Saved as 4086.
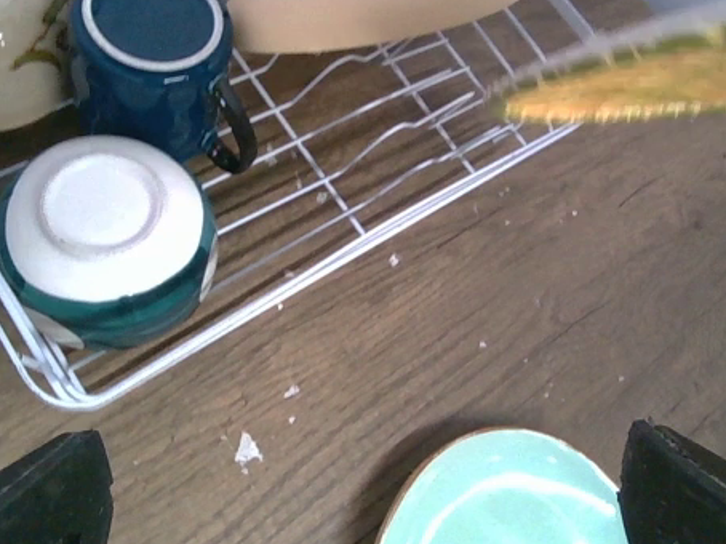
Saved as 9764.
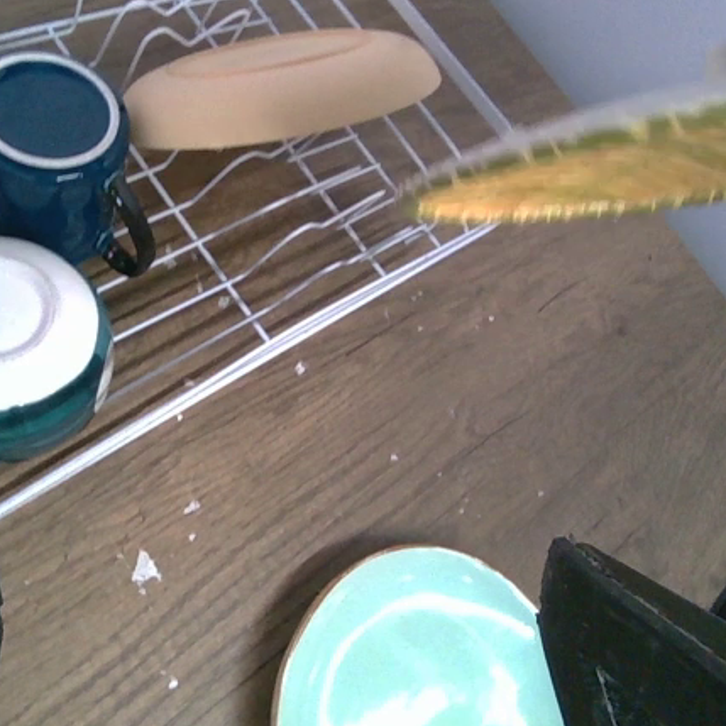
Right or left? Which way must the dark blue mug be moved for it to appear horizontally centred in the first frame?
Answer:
Right.
